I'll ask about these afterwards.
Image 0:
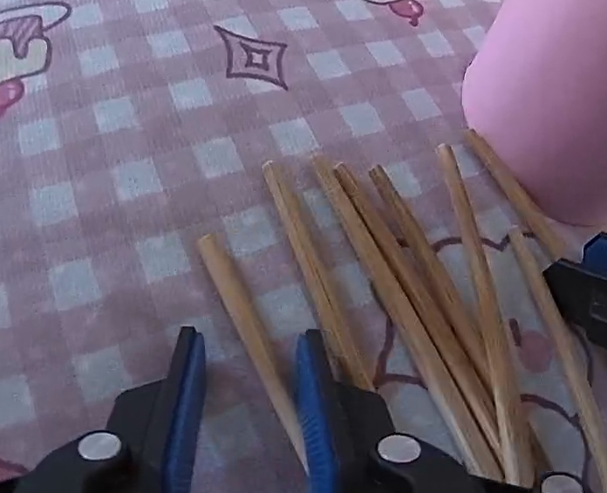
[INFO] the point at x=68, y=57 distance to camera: 15.4cm.
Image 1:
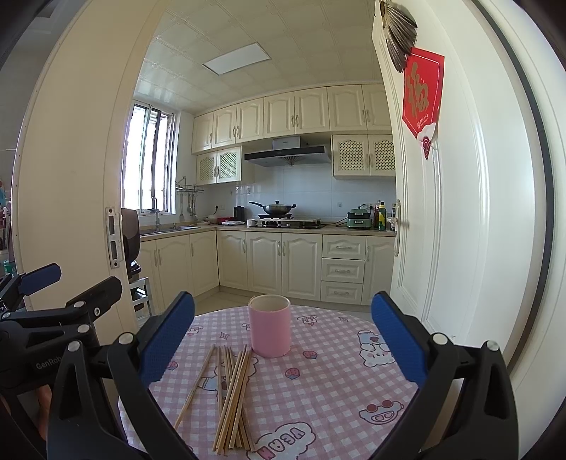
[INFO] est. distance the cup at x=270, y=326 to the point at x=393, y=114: 98.2cm.
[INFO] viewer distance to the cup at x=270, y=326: 36.7cm.
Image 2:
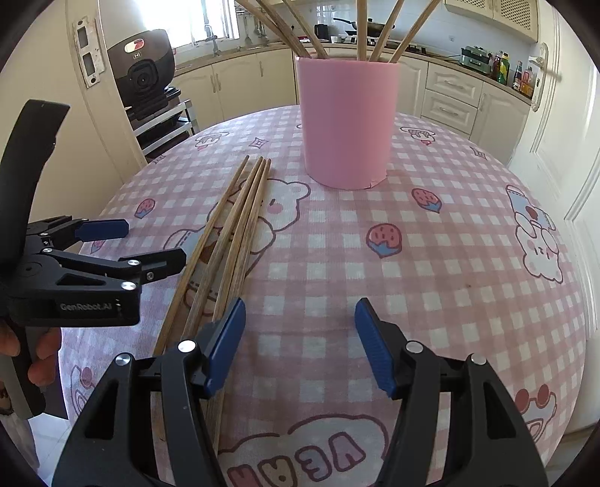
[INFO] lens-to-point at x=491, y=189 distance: 18.2cm.
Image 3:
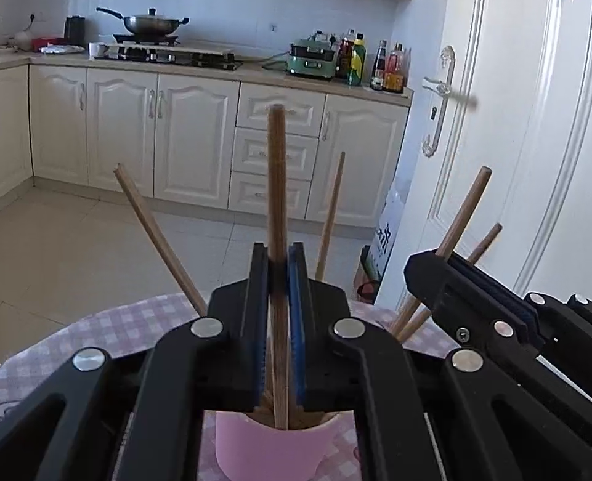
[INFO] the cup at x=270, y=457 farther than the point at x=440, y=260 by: 6.9cm.
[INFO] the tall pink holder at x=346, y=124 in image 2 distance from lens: 14.4cm.
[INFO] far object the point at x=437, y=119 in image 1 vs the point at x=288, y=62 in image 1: The point at x=288, y=62 in image 1.
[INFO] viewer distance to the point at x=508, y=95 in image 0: 15.2cm.
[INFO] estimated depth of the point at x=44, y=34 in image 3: 184.4cm.
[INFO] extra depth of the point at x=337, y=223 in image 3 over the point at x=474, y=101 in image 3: 132.8cm.
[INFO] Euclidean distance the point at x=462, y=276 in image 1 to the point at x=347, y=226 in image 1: 170.9cm.
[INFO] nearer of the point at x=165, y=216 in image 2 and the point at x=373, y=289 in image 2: The point at x=373, y=289 in image 2.
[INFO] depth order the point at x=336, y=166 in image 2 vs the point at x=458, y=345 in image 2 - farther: The point at x=336, y=166 in image 2.
